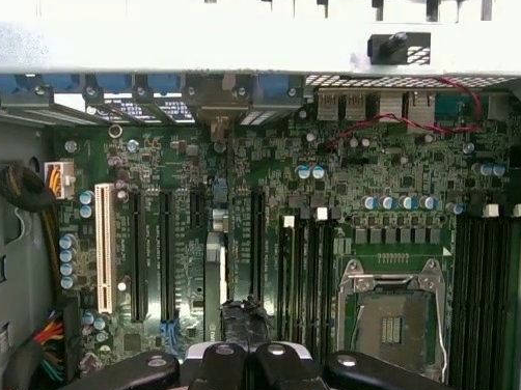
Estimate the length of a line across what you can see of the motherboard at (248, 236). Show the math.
Actual size ≈ 28.5 cm
Opposite edges: (61, 235), (473, 238)
Size in the image = √((473 - 61)² + (238 - 235)²) = 412 px
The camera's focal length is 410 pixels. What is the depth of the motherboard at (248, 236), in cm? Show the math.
Distance from the camera = focal length × actual size / size in the image = 410 × 28.5 / 412 = 28.4 cm
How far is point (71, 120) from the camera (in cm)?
24.0
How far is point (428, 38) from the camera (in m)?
0.126
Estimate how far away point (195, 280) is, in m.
0.281
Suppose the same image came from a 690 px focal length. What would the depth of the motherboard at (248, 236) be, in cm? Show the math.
Distance from the camera = focal length × actual size / size in the image = 690 × 28.5 / 412 = 47.7 cm
